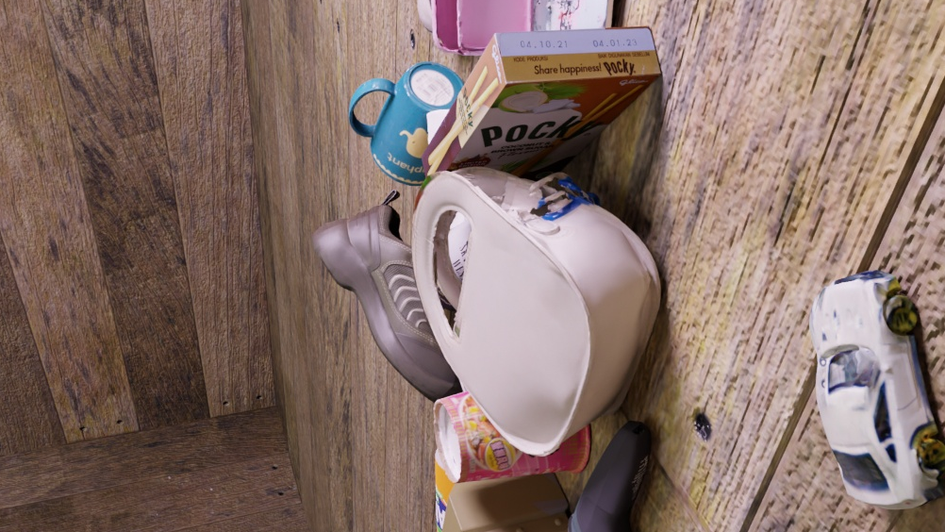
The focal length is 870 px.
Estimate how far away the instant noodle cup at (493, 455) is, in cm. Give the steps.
Opposite edges: (435, 439), (590, 432)
True size across the line of sight ≈ 12.9 cm
Size in the image = sqrt((590 - 435)^2 + (439 - 432)^2) = 155 px
Depth = focal length * true size / size in the image = 870 * 12.9 / 155 = 72.4 cm
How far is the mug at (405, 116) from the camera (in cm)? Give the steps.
Opposite edges: (438, 63), (391, 179)
True size across the line of sight ≈ 12.3 cm
Size in the image = sqrt((438 - 391)^2 + (179 - 63)^2) = 125 px
Depth = focal length * true size / size in the image = 870 * 12.3 / 125 = 85.6 cm
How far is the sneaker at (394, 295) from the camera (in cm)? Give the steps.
Opposite edges: (371, 207), (434, 401)
True size across the line of sight ≈ 22.0 cm
Size in the image = sqrt((434 - 371)^2 + (401 - 207)^2) = 204 px
Depth = focal length * true size / size in the image = 870 * 22.0 / 204 = 93.8 cm
